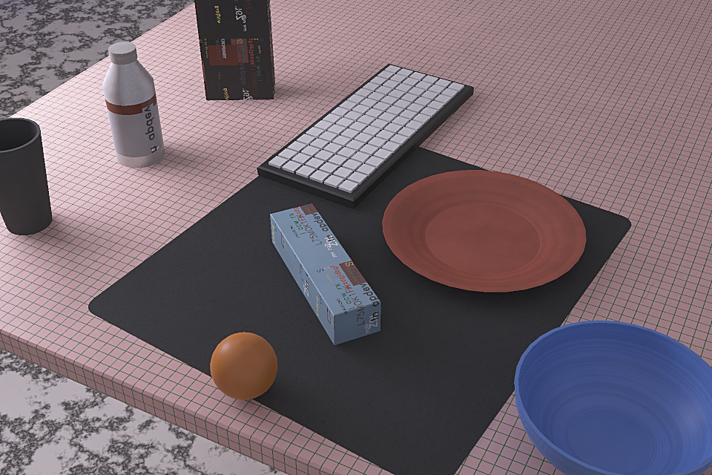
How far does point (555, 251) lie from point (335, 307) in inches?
9.78

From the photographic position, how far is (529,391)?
746 millimetres

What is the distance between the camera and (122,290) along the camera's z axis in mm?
895

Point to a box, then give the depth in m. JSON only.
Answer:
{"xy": [325, 274], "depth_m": 0.855}

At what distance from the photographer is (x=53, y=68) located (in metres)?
2.90

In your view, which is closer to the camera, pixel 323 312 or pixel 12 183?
pixel 323 312

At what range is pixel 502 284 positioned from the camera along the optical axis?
87.7 cm

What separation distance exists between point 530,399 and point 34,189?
1.780ft

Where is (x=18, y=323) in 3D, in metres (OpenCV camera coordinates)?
(-0.318, 0.081, 0.858)

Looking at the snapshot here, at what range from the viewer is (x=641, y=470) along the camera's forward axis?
715 millimetres

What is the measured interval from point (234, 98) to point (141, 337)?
1.467ft

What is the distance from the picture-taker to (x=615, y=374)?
77.7 cm

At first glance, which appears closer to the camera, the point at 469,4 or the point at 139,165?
the point at 139,165

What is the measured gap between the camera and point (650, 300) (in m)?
0.88

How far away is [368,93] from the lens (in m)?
1.17

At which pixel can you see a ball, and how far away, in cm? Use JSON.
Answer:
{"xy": [243, 366], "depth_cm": 74.5}

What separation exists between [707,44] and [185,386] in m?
0.94

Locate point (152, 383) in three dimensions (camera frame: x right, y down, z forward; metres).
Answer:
(-0.178, 0.128, 0.797)

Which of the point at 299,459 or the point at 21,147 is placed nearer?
the point at 299,459
